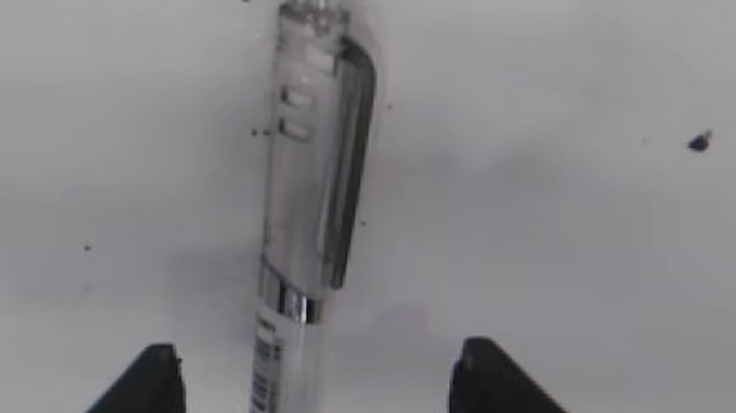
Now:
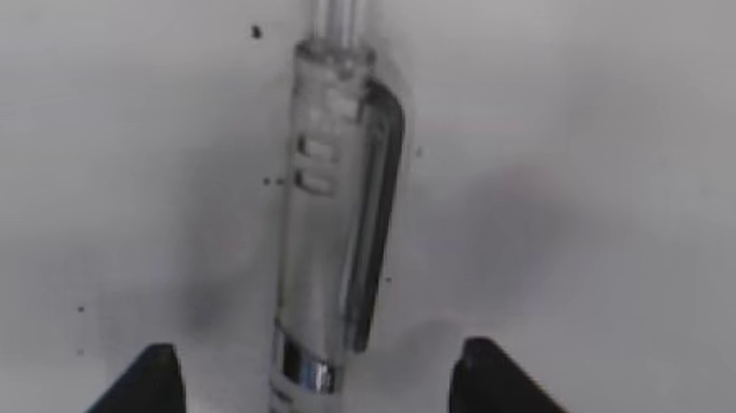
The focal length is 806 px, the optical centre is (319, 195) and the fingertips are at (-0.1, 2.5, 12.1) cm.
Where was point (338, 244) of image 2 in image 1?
[316, 186]
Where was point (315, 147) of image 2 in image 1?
[296, 97]
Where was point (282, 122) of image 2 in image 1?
[267, 77]
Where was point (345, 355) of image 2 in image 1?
[324, 290]
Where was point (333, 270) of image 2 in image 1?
[312, 211]
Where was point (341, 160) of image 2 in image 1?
[319, 110]
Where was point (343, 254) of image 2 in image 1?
[321, 197]
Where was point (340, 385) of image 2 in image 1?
[319, 317]
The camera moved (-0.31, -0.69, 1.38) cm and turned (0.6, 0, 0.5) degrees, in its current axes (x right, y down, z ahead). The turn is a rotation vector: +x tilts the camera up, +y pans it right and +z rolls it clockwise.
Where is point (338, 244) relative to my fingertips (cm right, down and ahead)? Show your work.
In image 1: (316, 186)
Lens distortion: small
Corrected for the turn = (316, 186) rotated by (-0.6, 0, -0.5) degrees = (316, 194)
Parallax in y = 194 - 244 = -50 px
Pixels from centre = 194 - 195 = -1 px
Depth = (focal length * move down - pixels from centre * move ahead) / parallax = (806 * (-0.69) - (-1) * 1.38) / (-50) = (-556.14 - (-1.38)) / (-50) = -554.76 / (-50) = 11.1 cm
Right of the camera = (x - centre x) * depth / focal length = (338 - 319) * 11.1 / 806 = 0.3 cm
Down from the camera = (y - centre y) * depth / focal length = (244 - 195) * 11.1 / 806 = 0.7 cm
Offset = (right, down, depth) - fingertips = (0.3, 0.7, 11.1) - (-0.1, 2.5, 12.1) = (0.4, -1.8, -1.0) cm
Between the fingers? no
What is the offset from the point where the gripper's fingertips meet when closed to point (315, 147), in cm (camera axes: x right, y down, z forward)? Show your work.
In image 1: (296, 97)
Lens distortion: small
Corrected for the turn = (296, 97) rotated by (-0.6, 0, -0.5) degrees = (295, 106)
Parallax in y = 106 - 147 = -41 px
Pixels from centre = 106 - 195 = -89 px
Depth = (focal length * move down - pixels from centre * move ahead) / parallax = (806 * (-0.69) - (-89) * 1.38) / (-41) = (-556.14 - (-122.82)) / (-41) = -433.32 / (-41) = 10.6 cm
Right of the camera = (x - centre x) * depth / focal length = (315 - 319) * 10.6 / 806 = -0.1 cm
Down from the camera = (y - centre y) * depth / focal length = (147 - 195) * 10.6 / 806 = -0.6 cm
Offset = (right, down, depth) - fingertips = (-0.1, -0.6, 10.6) - (-0.1, 2.5, 12.1) = (0.0, -3.1, -1.5) cm
Between the fingers? no
